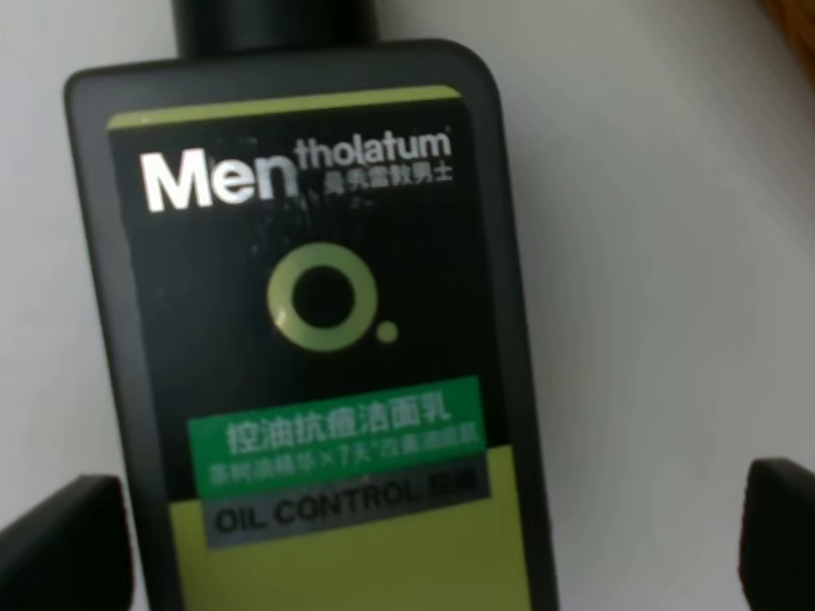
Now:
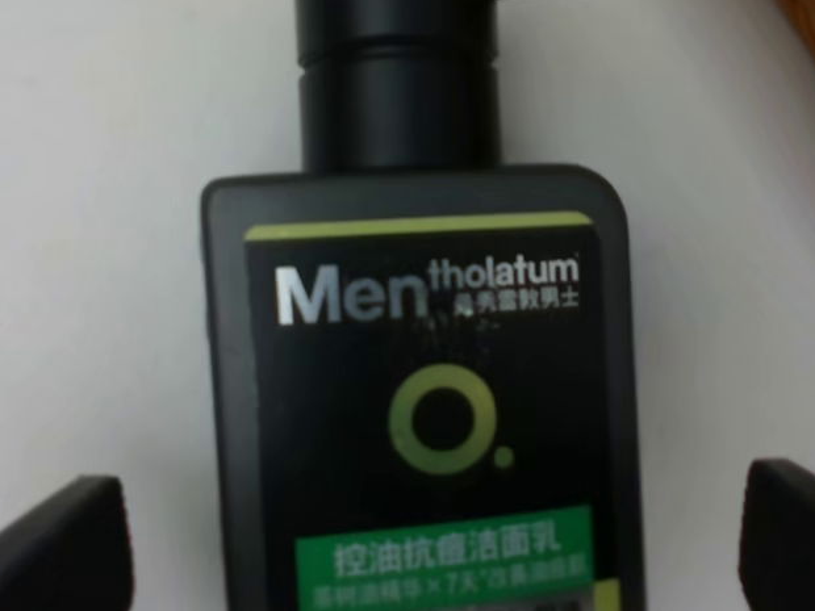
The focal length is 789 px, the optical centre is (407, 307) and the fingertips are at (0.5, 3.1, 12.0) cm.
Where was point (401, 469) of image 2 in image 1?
[285, 347]
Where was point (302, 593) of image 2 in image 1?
[198, 471]
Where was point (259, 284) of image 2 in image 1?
[125, 172]
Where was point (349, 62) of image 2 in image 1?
out of view
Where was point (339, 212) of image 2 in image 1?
[203, 95]
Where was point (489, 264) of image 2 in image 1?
[357, 142]
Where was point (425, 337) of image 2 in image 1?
[297, 216]
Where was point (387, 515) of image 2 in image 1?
[275, 393]
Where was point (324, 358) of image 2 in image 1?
[197, 242]
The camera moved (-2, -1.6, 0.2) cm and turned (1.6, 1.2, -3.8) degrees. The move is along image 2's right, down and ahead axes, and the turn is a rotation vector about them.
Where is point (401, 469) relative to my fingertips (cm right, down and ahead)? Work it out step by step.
Match in image 1: (285, 347)
Lens distortion: small
Corrected for the turn = (285, 347) rotated by (-1.6, -1.2, 3.8) degrees = (265, 361)
Shift in x = 265 − 401 = -136 px
Pixels from centre = 265 − 407 = -142 px
Depth = (focal length × move right − pixels from centre × move ahead) / shift = (789 × (-2) − (-142) × 0.2) / (-136) = (-1578 − (-28.4)) / (-136) = -1549.6 / (-136) = 11.4 cm
Right of the camera = (x − centre x) × depth / focal length = (401 − 407) × 11.4 / 789 = -0.1 cm
Down from the camera = (y − centre y) × depth / focal length = (469 − 307) × 11.4 / 789 = 2.3 cm
Offset = (right, down, depth) − fingertips = (-0.1, 2.3, 11.4) − (0.5, 3.1, 12.0) = (-0.6, -0.8, -0.6) cm
Would the fingertips close on that exact spot? yes
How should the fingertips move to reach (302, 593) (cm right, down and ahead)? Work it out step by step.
Match in image 1: (198, 471)
Lens distortion: small
Corrected for the turn = (198, 471) rotated by (-1.6, -1.2, 3.8) degrees = (168, 480)
Shift in x = 168 − 302 = -134 px
Pixels from centre = 168 − 407 = -239 px
Depth = (focal length × move right − pixels from centre × move ahead) / shift = (789 × (-2) − (-239) × 0.2) / (-134) = (-1578 − (-47.8)) / (-134) = -1530.2 / (-134) = 11.4 cm
Right of the camera = (x − centre x) × depth / focal length = (302 − 407) × 11.4 / 789 = -1.5 cm
Down from the camera = (y − centre y) × depth / focal length = (593 − 307) × 11.4 / 789 = 4.1 cm
Offset = (right, down, depth) − fingertips = (-1.5, 4.1, 11.4) − (0.5, 3.1, 12.0) = (-2.0, 1.0, -0.6) cm
Would the fingertips close on that exact spot? yes
